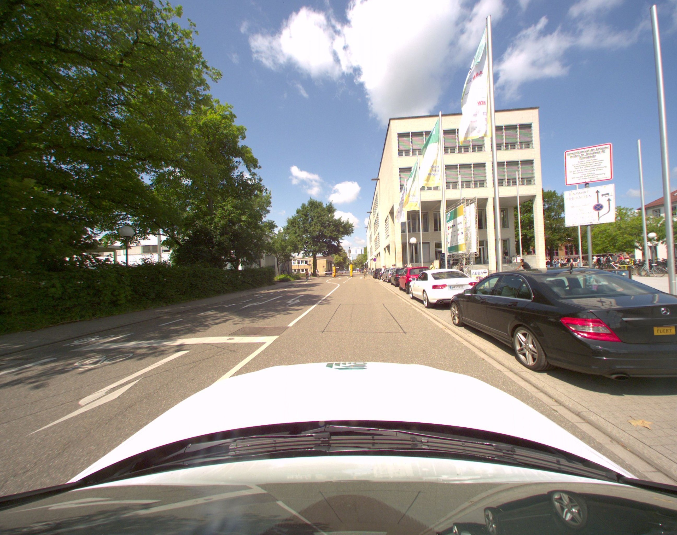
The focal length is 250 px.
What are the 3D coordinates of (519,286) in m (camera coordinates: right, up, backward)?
(2.83, -0.33, -4.07)

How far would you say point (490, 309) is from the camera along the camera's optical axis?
189 inches

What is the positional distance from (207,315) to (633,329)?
1172cm

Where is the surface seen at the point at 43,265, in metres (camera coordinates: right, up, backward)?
(-10.46, 0.02, -8.85)

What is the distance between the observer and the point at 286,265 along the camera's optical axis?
59089mm

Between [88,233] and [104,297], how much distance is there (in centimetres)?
252

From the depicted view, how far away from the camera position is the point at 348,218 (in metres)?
57.4

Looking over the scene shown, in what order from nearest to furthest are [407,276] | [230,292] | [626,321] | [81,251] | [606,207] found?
1. [626,321]
2. [81,251]
3. [407,276]
4. [230,292]
5. [606,207]

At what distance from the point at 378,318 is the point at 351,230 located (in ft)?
181

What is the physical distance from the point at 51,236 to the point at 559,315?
13.6 m

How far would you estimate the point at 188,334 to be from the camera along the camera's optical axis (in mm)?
6899

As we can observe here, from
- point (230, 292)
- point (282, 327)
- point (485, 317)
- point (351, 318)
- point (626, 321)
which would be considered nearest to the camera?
point (626, 321)

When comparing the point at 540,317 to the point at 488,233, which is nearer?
the point at 540,317

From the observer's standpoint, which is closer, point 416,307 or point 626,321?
point 626,321

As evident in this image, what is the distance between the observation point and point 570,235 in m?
59.9

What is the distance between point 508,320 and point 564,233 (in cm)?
6898

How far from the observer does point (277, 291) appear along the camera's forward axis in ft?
70.7

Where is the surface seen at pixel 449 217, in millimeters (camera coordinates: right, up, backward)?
(7528, 3361, -17875)

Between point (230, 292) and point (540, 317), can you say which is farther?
point (230, 292)

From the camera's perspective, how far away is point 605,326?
287 centimetres

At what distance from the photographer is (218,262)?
2027 cm

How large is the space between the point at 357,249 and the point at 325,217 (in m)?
10.3

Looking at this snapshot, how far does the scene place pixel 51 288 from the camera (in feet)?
27.5
